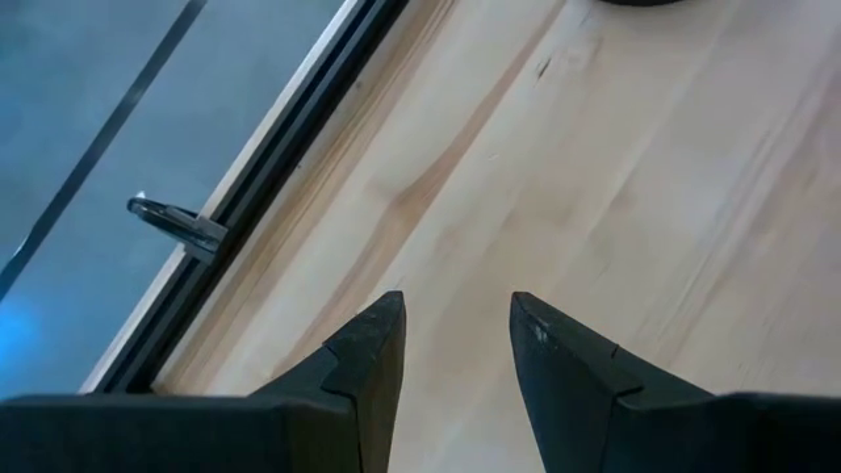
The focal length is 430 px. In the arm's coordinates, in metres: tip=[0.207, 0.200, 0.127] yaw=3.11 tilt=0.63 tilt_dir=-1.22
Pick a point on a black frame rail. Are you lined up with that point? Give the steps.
Black frame rail: at (263, 184)
Where the gripper would land if lowered straight down: (507, 328)
Offset right in the image ≈ -0.151 m
Offset up in the image ≈ 0.092 m
Image right, in the arm's axes = (cos(yaw), sin(yaw)) = (cos(3.11), sin(3.11)) = (-1.000, 0.032)
Image up, in the arm's axes = (-sin(yaw), cos(yaw)) = (-0.032, -1.000)
Move = offset right × image right + offset up × image up = -0.151 × (-1.000, 0.032) + 0.092 × (-0.032, -1.000) = (0.148, -0.097) m
New position = tip + move = (0.207, 0.200) + (0.148, -0.097) = (0.355, 0.103) m
Distance to move = √(0.148² + (-0.097)²) = 0.177 m
Lined up (within 0.02 m)? 0.177 ≥ 0.02, so no
